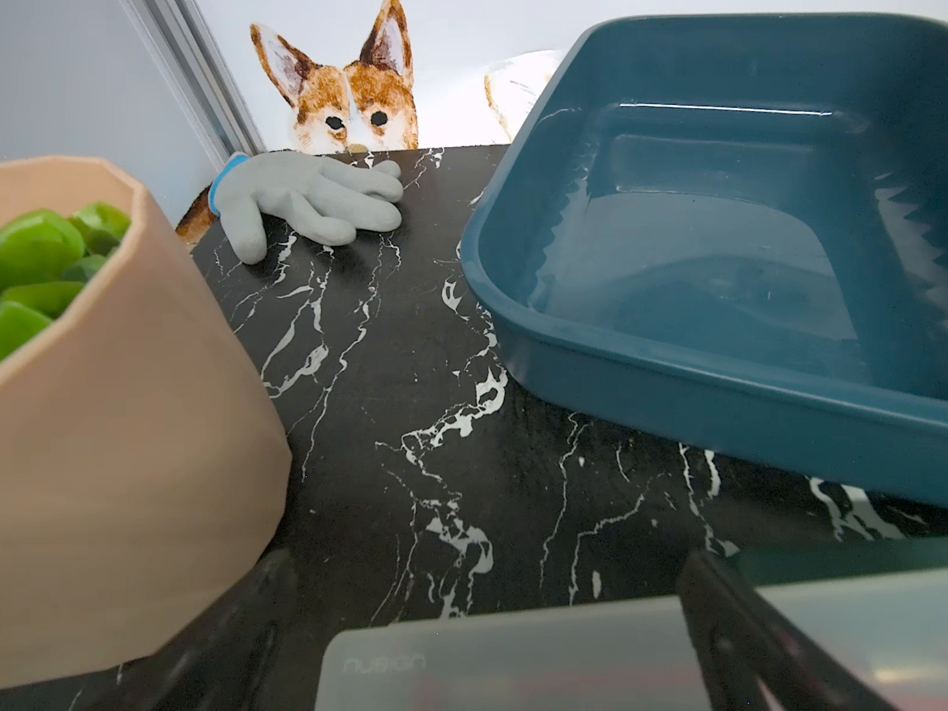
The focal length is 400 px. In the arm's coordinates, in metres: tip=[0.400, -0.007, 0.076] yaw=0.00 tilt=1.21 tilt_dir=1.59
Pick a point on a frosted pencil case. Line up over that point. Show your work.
Frosted pencil case: at (503, 665)
Where the gripper would land: (501, 606)
Error right in the image ~ 0.000 m
Error up in the image ~ -0.014 m
Image right, in the arm's axes = (cos(yaw), sin(yaw)) = (cos(0.00), sin(0.00)) = (1.000, 0.000)
Image up, in the arm's axes = (-sin(yaw), cos(yaw)) = (0.000, 1.000)
Move = error right * image right + error up * image up = 0.000 * (1.000, 0.000) + (-0.014) * (0.000, 1.000) = (0.000, -0.014) m
Target = tip + move = (0.400, -0.007) + (0.000, -0.014) = (0.400, -0.021) m
Length of the move = sqrt(0.000**2 + (-0.014)**2) = 0.014 m
Lined up before the move (within 0.02 m)? 0.014 < 0.02, so yes
